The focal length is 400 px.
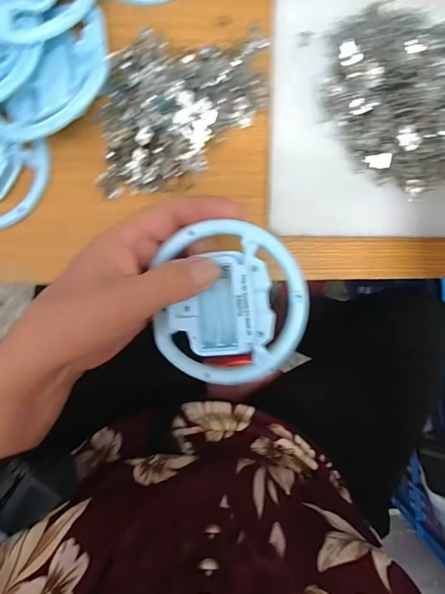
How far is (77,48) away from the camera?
0.276 m

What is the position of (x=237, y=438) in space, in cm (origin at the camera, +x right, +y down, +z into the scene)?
(1.4, 13.6, 38.5)

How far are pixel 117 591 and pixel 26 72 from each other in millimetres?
322

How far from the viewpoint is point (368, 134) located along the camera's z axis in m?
0.305

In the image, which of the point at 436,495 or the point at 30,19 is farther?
the point at 436,495

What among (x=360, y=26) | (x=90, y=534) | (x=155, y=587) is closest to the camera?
(x=155, y=587)

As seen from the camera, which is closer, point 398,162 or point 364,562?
point 364,562

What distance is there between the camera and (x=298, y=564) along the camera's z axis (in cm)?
24.2

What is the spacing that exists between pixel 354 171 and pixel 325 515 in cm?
27.2

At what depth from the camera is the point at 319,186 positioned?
0.318 meters

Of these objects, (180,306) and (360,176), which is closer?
(180,306)

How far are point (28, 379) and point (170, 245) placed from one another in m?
0.122

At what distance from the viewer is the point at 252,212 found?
0.320 metres

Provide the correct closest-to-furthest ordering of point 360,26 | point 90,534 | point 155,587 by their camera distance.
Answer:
point 155,587 → point 90,534 → point 360,26

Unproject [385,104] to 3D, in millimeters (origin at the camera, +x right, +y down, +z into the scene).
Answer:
(119, -140, 293)

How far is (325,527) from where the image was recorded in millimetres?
297

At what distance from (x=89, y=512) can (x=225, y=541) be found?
0.307 ft

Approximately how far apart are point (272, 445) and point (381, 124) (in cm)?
29.7

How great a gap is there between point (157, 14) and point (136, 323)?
24.2 centimetres

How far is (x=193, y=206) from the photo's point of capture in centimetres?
25.5

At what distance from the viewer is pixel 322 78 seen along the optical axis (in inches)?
12.15

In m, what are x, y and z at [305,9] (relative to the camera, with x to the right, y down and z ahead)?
(0.062, -0.216, 0.302)

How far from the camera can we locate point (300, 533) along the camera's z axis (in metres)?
0.272
